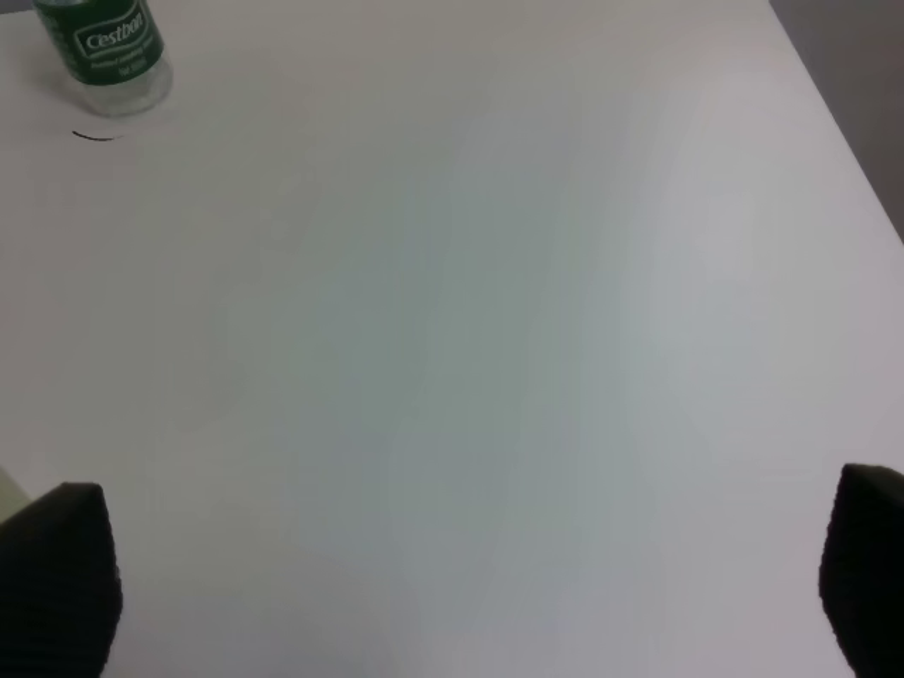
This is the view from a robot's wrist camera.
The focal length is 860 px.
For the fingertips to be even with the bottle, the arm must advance 38.3 cm.
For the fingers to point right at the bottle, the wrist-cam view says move up.
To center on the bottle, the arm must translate left.
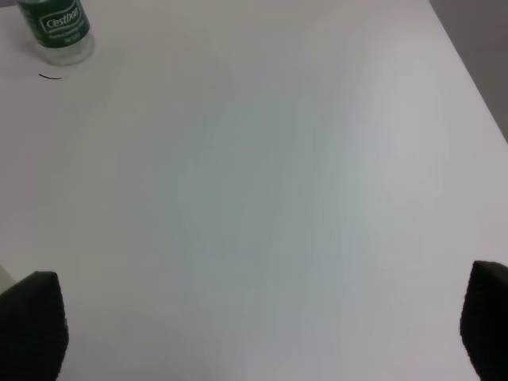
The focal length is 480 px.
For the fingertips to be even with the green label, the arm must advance 38.3 cm.
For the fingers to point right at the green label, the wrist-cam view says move up.
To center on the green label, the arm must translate left.
